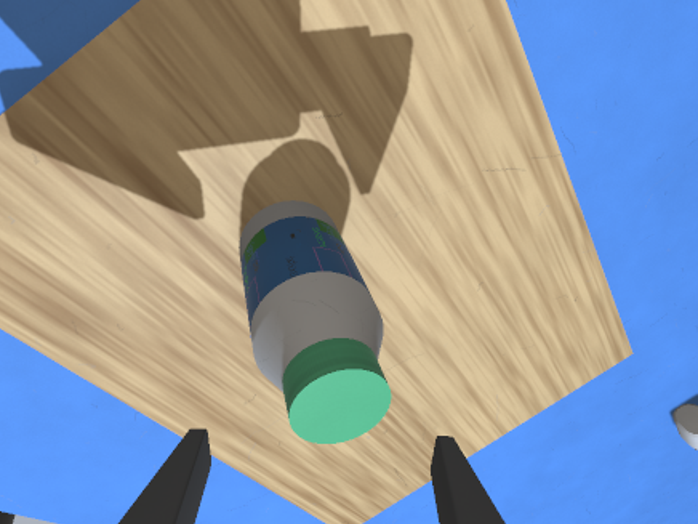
From the camera, how far is the bottle @ (312,322)? (Unit: centimeters) Answer in JSON.
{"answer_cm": 14.4}
Quick one: the charger @ (697,427) nearer the lens than the surface at (327,404)? Answer in JSON.
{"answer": false}
Check whether the distance from the camera to the surface at (599,266) is below 60 cm. Answer in JSON.
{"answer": true}
Identify whichever of the surface at (237,401) and the surface at (140,145) lies farther from the camera. Answer in JSON.
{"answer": "surface at (237,401)"}
closer to camera: the surface at (284,479) or the surface at (401,5)? Answer in JSON.
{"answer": "surface at (401,5)"}
Camera-to-surface at (396,484) range? (Unit: centimeters) Answer in JSON.
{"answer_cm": 33.4}
Could you work out the distance between the charger @ (697,427) and the bottle @ (312,322)? (Unit: centimeters) Answer in JSON.
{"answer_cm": 36.6}
